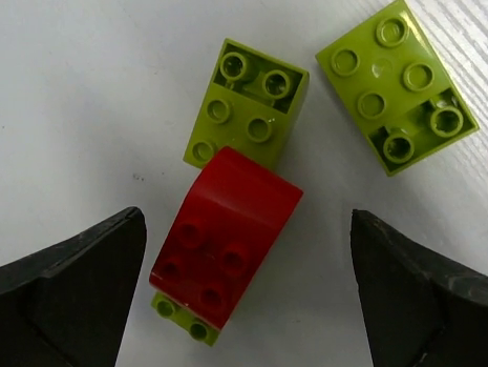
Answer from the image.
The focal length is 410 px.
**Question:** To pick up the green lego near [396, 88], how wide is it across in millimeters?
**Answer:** The true width of the green lego near [396, 88] is 30 mm.

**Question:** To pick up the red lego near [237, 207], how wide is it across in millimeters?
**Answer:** The true width of the red lego near [237, 207] is 31 mm.

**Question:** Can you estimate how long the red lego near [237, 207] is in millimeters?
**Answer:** In real life, the red lego near [237, 207] is about 55 mm long.

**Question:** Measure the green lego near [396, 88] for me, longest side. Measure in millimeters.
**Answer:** Measured along its longest side, the green lego near [396, 88] is about 45 mm.

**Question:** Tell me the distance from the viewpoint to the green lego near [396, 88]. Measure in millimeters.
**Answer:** The distance from the camera to the green lego near [396, 88] is 128 mm.

